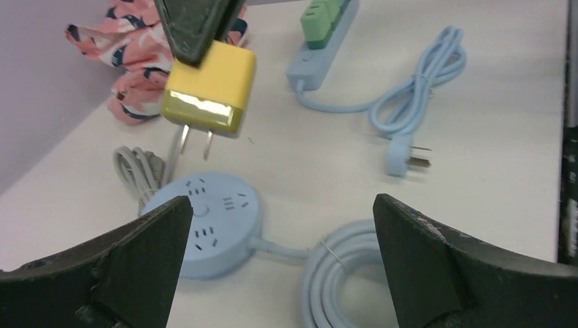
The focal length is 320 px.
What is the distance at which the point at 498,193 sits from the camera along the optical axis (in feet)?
0.85

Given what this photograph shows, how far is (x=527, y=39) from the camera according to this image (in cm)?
36.2

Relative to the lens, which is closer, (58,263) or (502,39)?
(58,263)

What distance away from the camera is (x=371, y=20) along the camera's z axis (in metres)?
0.49

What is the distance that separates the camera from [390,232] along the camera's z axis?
127 millimetres

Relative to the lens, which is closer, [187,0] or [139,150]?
[187,0]

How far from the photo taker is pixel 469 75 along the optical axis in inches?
13.96

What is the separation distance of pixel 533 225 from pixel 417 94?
155 mm

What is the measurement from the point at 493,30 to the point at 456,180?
0.24 metres

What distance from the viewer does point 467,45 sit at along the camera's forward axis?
1.270ft

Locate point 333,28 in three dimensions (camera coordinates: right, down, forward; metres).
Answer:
(0.063, -0.192, 0.447)

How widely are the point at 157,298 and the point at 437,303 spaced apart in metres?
0.09

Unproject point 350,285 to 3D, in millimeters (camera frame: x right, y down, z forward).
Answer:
(48, 95, 250)

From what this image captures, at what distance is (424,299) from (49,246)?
0.46 meters

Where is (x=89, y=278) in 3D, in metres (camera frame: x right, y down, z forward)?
(-0.046, 0.026, 0.072)

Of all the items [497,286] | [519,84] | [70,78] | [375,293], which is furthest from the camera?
[70,78]

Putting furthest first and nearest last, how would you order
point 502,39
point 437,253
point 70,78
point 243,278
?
point 70,78 → point 502,39 → point 243,278 → point 437,253

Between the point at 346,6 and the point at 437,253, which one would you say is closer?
the point at 437,253

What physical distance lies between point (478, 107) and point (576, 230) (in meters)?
0.14

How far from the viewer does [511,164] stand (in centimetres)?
27.3

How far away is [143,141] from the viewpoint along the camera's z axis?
1.561 feet

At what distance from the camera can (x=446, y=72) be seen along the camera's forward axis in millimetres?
350

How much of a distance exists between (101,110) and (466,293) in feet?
2.18
